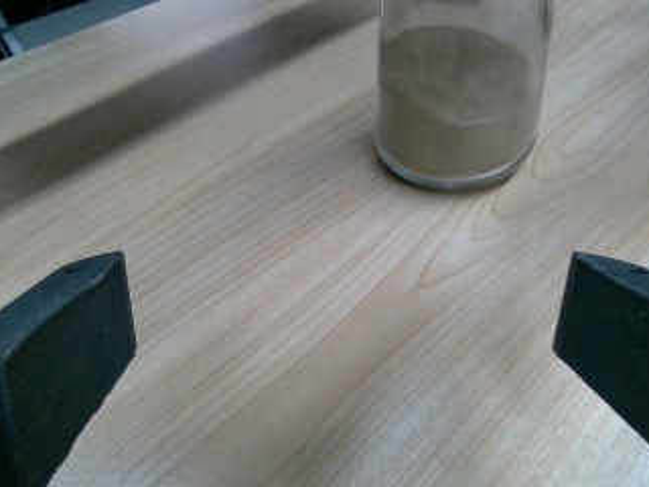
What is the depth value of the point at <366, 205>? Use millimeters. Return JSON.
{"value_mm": 195}
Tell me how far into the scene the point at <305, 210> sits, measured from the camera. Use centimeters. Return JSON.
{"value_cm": 19.6}
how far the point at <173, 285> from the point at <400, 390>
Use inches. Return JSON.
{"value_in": 3.8}
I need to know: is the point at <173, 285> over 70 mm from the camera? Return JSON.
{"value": true}
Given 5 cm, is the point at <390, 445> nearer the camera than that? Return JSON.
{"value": false}
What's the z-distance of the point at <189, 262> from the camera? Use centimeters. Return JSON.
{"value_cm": 18.1}
